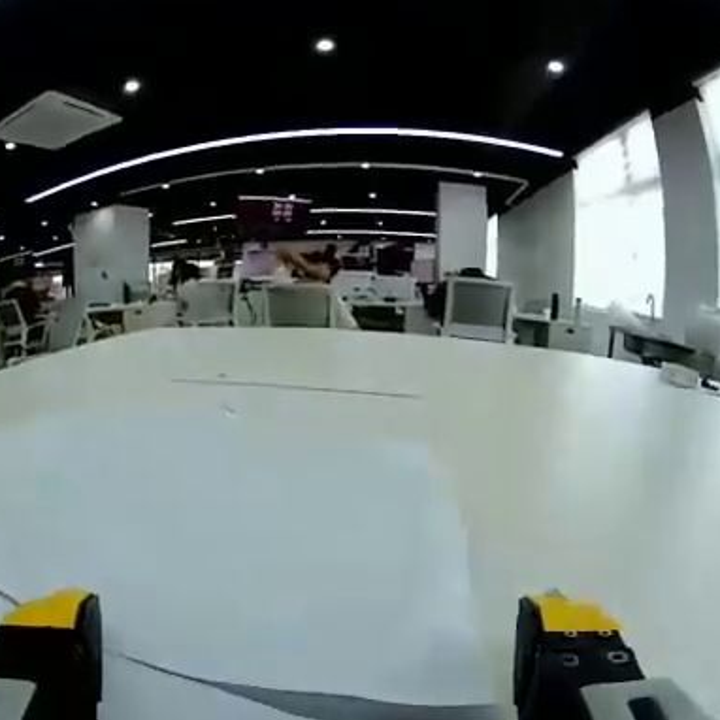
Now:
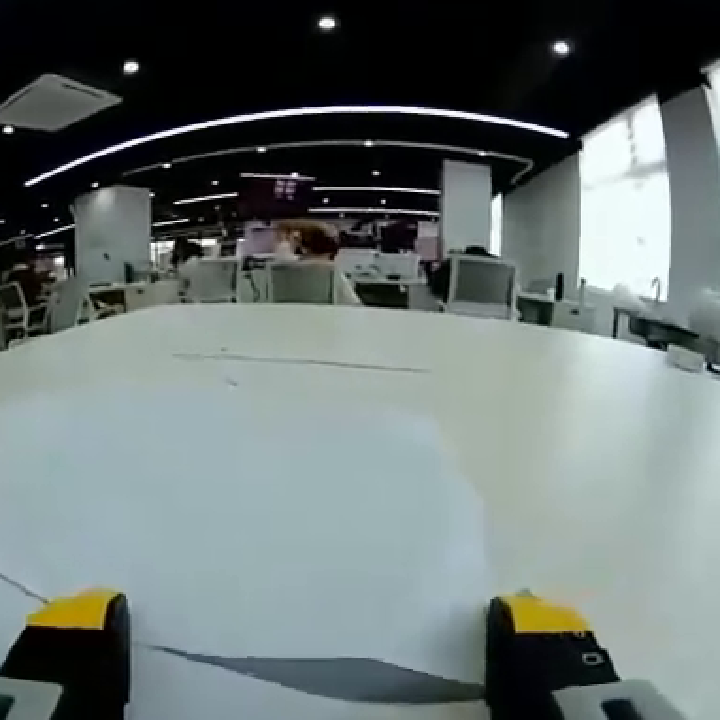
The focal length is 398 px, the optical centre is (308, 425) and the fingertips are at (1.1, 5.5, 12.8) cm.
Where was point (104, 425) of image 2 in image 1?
[103, 448]
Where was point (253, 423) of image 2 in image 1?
[249, 449]
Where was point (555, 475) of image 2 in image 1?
[549, 496]
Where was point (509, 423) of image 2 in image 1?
[502, 447]
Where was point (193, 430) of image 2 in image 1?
[190, 456]
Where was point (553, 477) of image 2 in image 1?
[547, 498]
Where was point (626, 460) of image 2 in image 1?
[621, 478]
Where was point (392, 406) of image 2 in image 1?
[387, 432]
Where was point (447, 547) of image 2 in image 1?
[435, 572]
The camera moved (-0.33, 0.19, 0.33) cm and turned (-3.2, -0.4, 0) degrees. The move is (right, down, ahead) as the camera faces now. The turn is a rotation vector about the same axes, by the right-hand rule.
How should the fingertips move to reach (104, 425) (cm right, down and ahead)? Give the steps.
In image 1: (103, 448)
Lens distortion: too large to triangulate
Estimated depth ≈ 27.7 cm
Right of the camera ≈ -15.6 cm
Down from the camera ≈ -0.1 cm
From the fingertips = (right, down, depth) − fingertips = (-15.6, -0.1, 27.7) − (1.1, 5.5, 12.8) = (-16.7, -5.6, 14.9) cm
Between the fingers? no
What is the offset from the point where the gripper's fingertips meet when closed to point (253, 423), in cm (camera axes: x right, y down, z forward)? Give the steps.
In image 1: (249, 449)
Lens distortion: small
With the camera's turn undone = (249, 449) rotated by (3.2, 0.4, 0) degrees = (252, 427)
Shift in y = 427 − 423 = 4 px, too small to triangulate
Estimated depth ≈ 28.0 cm
Right of the camera = (x − centre x) × depth ÷ focal length = (253 − 308) × 28.0 ÷ 398 = -3.9 cm
Down from the camera = (y − centre y) × depth ÷ focal length = (423 − 425) × 28.0 ÷ 398 = -0.1 cm
From the fingertips = (right, down, depth) − fingertips = (-3.9, -0.1, 28.0) − (1.1, 5.5, 12.8) = (-5.0, -5.6, 15.2) cm
Between the fingers? no
